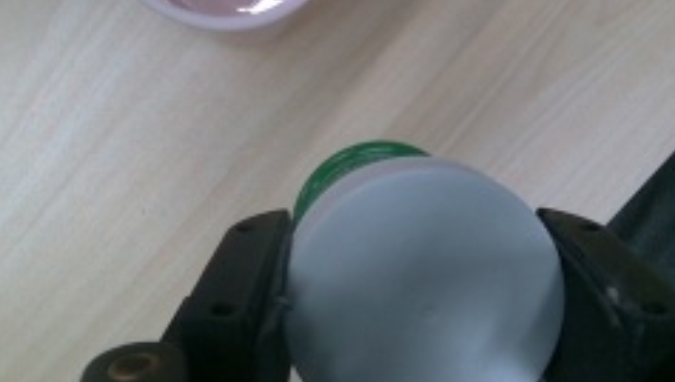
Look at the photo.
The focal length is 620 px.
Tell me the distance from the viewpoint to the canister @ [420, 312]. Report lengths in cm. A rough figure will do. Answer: ~8 centimetres
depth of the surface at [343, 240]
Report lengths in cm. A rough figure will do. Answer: ~8 centimetres
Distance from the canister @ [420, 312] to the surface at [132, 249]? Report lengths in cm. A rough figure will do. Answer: ~20 centimetres
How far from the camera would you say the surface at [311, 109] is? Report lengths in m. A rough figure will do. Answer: ~0.26 metres
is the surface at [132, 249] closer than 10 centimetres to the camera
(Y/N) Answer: N
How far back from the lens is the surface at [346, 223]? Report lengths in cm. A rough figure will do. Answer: ~8 centimetres
